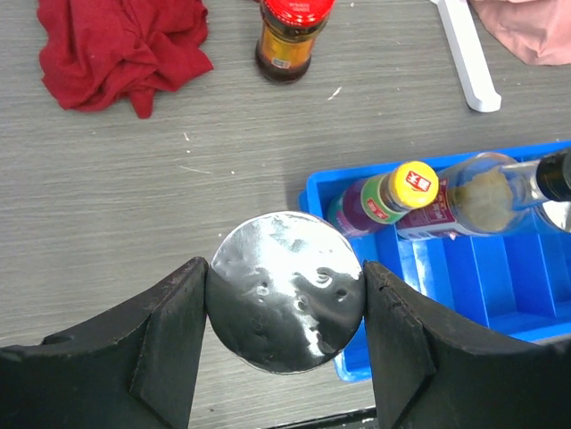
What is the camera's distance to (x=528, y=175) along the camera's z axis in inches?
9.70

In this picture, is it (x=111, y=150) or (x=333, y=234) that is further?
(x=111, y=150)

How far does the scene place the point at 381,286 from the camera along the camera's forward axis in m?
0.11

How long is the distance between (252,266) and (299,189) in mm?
330

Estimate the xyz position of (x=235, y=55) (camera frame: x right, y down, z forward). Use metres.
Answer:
(-0.059, -0.190, 0.463)

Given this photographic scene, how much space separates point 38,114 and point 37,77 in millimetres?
43

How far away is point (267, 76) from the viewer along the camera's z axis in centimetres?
45.1

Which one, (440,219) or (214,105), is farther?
(214,105)

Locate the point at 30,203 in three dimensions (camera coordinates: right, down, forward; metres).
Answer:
(-0.274, -0.012, 0.415)

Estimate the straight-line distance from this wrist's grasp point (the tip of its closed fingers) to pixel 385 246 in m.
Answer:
0.31

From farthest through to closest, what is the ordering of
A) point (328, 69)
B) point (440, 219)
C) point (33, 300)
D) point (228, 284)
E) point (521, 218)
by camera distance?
point (328, 69)
point (33, 300)
point (440, 219)
point (521, 218)
point (228, 284)

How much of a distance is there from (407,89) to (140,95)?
0.32 metres

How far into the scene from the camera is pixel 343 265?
13.1 centimetres

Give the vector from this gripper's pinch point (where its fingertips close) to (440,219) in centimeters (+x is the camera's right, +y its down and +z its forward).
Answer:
(13.3, -1.5, 17.8)

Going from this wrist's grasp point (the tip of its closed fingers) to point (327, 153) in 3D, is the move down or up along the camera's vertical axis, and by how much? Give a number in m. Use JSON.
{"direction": "up", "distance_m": 0.092}

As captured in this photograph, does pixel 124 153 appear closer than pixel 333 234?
No

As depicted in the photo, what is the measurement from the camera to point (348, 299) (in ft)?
0.42

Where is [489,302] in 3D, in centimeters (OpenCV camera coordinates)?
(25.0, 10.8, 46.6)

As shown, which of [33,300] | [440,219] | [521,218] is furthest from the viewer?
[33,300]

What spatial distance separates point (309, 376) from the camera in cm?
43.2

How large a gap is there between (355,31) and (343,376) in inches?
15.98

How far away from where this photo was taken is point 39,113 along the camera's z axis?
1.399ft

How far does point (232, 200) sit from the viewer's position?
1.456 feet

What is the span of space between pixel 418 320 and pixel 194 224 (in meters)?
0.38

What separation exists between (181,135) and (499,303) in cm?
43.2

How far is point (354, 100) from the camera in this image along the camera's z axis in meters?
0.48

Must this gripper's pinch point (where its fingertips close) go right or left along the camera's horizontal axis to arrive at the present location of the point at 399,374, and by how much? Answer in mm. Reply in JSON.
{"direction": "right", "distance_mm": 27}
